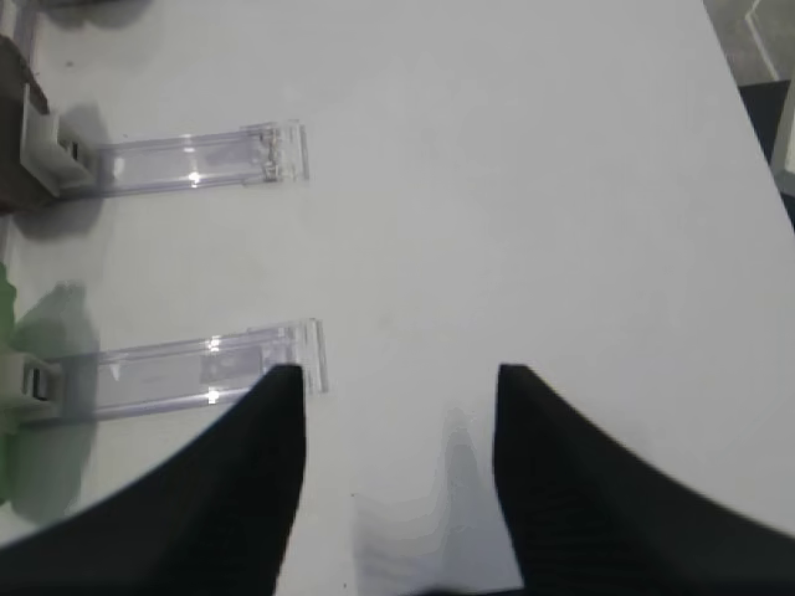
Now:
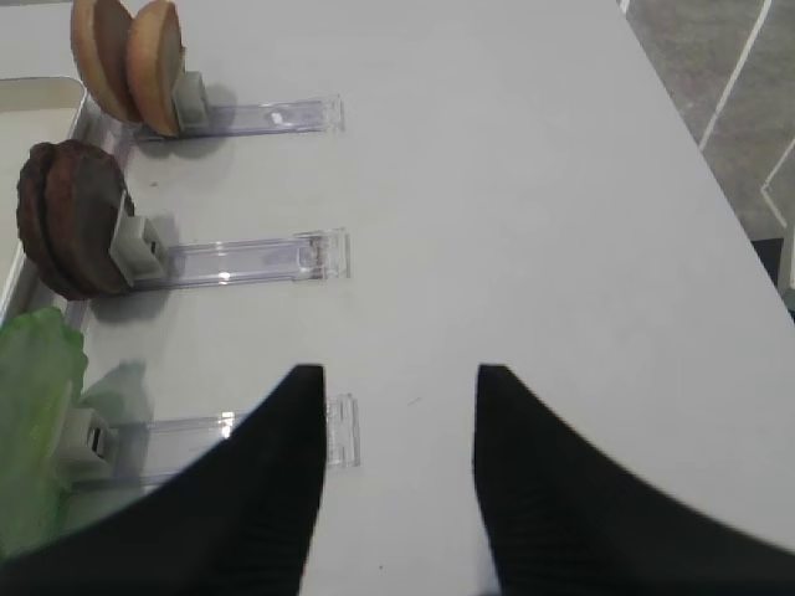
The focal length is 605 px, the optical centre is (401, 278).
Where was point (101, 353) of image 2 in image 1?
[33, 275]
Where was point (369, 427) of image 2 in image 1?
[336, 352]
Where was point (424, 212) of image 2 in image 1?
[391, 97]
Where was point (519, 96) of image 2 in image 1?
out of view
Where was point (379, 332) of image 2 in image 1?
[343, 244]
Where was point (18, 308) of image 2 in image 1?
out of view
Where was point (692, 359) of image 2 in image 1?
[679, 267]
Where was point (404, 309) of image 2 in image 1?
[370, 217]
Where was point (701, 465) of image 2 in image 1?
[679, 381]
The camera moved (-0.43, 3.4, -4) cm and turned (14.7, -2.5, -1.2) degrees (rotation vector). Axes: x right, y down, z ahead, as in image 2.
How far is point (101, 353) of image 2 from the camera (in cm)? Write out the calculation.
Match in image 1: (33, 275)
Lens distortion: small
With the camera's turn undone = (33, 275) rotated by (-14.7, 2.5, 1.2) degrees = (56, 424)
Disparity in y = 424 - 353 = 71 px
Pixels from centre = 424 - 278 = 146 px
Depth = (focal length · move down - pixels from centre · move ahead) / disparity = (605 · 3.4 - 146 · (-4)) / 71 = (2057 - (-584)) / 71 = 2641 / 71 = 37.2 cm
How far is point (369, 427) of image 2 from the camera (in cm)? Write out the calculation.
Match in image 1: (336, 352)
Lens distortion: small
With the camera's turn undone = (336, 352) rotated by (-14.7, 2.5, 1.2) degrees = (356, 517)
Disparity in y = 517 - 427 = 90 px
Pixels from centre = 517 - 278 = 239 px
Depth = (focal length · move down - pixels from centre · move ahead) / disparity = (605 · 3.4 - 239 · (-4)) / 90 = (2057 - (-956)) / 90 = 3013 / 90 = 33.5 cm
